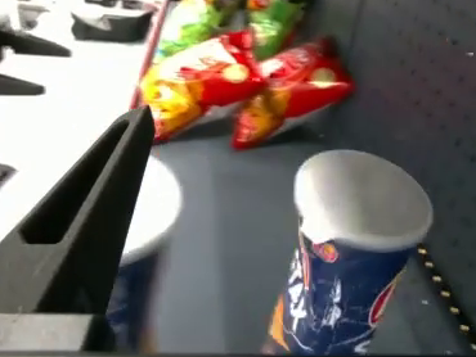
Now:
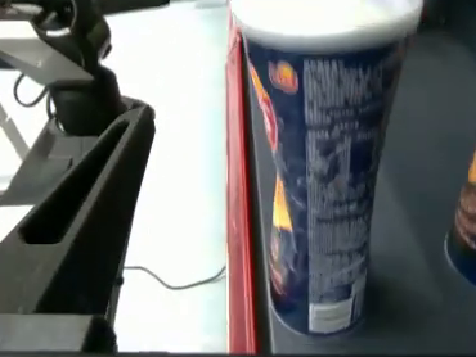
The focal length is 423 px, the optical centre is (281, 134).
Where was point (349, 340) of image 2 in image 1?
out of view
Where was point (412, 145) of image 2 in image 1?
[252, 272]
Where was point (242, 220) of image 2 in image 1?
hidden
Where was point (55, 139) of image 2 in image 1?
out of view
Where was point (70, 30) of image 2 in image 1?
out of view
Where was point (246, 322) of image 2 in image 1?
out of view
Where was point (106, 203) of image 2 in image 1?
on the gripper
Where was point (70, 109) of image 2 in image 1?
out of view
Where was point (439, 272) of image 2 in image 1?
out of view
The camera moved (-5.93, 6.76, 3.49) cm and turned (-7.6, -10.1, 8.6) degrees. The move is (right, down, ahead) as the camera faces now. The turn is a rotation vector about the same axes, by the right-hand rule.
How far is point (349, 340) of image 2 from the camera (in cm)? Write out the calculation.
In image 1: out of view, so can't triangulate
Depth by eye ≈ 26.4 cm
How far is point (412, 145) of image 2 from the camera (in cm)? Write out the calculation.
In image 1: (252, 272)
Lens distortion: small
With the camera's turn undone = (252, 272) rotated by (7.6, 10.1, -8.6) degrees = (343, 210)
Shift in x = 343 − 412 = -69 px
Pixels from centre = 343 − 281 = 62 px
Depth = (focal length × move right − pixels from centre × move ahead) ÷ shift = (423 × (-5.93) − 62 × 3.49) ÷ (-69) = (-2508.39 − 216.38) ÷ (-69) = -2724.77 ÷ (-69) = 39.5 cm
